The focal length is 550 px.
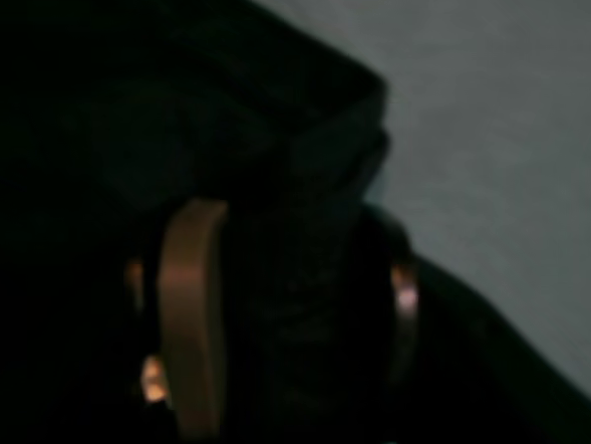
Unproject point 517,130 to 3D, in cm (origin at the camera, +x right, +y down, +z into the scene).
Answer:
(4.0, -1.6, 10.3)

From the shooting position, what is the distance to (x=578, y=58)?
10.1 centimetres

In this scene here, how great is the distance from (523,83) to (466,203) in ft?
0.077

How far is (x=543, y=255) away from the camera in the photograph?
0.332 feet

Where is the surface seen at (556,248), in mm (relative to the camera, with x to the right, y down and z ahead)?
(47, 5, 101)

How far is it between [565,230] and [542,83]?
0.027 m

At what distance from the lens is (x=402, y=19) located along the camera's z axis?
0.366 feet

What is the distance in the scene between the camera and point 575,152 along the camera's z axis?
0.101m

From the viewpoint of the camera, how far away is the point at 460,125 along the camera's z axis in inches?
4.19

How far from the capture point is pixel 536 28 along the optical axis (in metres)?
0.103

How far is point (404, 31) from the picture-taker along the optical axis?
0.111m

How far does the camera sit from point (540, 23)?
0.103 metres

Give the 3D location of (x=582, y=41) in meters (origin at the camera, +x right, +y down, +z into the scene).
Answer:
(0.051, -0.031, 0.101)

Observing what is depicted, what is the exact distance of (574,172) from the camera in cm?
10.0
